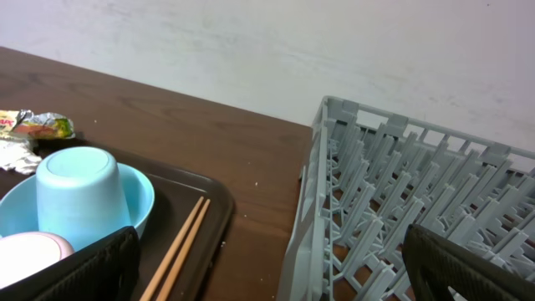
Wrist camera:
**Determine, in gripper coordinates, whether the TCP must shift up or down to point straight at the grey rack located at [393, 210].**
Down.

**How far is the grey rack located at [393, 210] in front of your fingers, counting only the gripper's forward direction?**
0.224 m.

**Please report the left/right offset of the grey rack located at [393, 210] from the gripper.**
0.170 m to the right.

